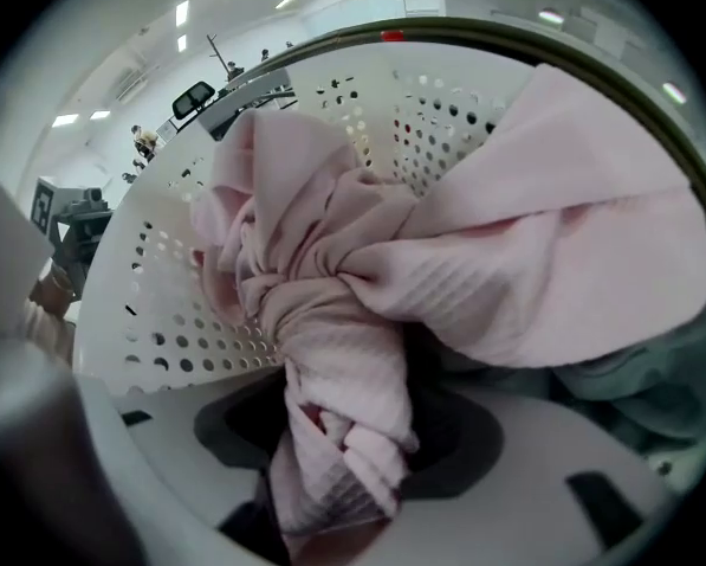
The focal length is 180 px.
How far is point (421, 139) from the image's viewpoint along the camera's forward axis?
0.432 ft

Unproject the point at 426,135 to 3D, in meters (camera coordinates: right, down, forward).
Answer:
(0.065, -0.129, 0.125)

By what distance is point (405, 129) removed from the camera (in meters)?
0.140

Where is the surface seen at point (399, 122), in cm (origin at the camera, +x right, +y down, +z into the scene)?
(4.6, -15.8, 13.9)

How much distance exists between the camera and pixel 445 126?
0.104 m

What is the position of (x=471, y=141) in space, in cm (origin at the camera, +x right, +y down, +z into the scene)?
(8.6, -10.1, 9.5)

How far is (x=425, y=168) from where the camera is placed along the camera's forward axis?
153 mm

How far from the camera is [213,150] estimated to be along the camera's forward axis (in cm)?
10.3

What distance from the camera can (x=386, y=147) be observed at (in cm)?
17.5

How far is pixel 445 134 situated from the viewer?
0.109 metres

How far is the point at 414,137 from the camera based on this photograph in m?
0.138

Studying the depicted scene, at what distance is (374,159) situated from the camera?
0.188 metres
